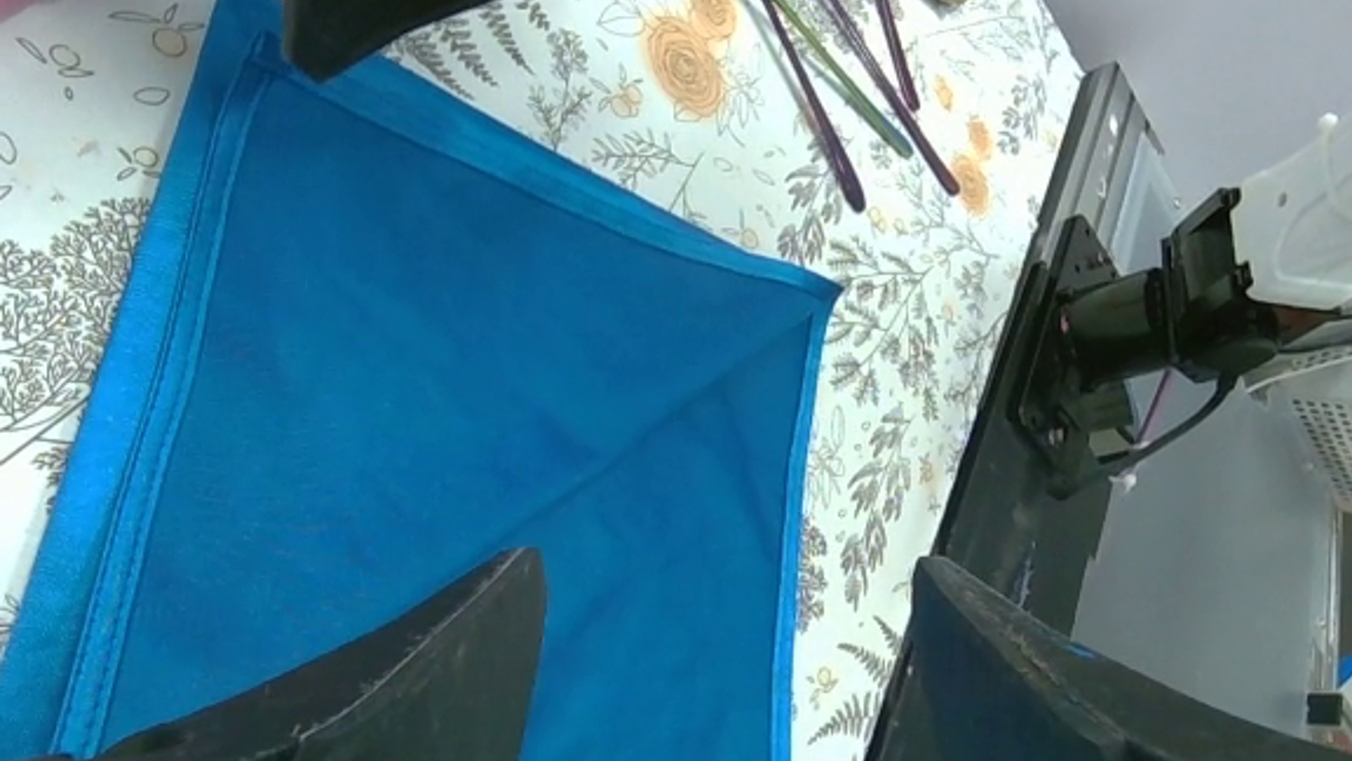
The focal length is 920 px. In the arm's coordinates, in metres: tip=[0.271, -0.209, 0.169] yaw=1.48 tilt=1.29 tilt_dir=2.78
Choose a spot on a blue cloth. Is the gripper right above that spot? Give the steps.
Blue cloth: pixel (414, 348)
Going straight down, the gripper lands at: (367, 640)
Error right in the picture ~ 0.002 m
Error up in the picture ~ 0.087 m
Picture right, in the arm's axes = (cos(yaw), sin(yaw)) = (cos(1.48), sin(1.48)) = (0.091, 0.996)
Picture up, in the arm's axes = (-sin(yaw), cos(yaw)) = (-0.996, 0.091)
Move = error right * picture right + error up * picture up = 0.002 * (0.091, 0.996) + 0.087 * (-0.996, 0.091) = (-0.086, 0.010) m
Target = tip + move = (0.271, -0.209) + (-0.086, 0.010) = (0.185, -0.199) m
Distance to move = sqrt((-0.086)**2 + 0.010**2) = 0.087 m
Lined up (within 0.02 m)? 0.087 >= 0.02, so no
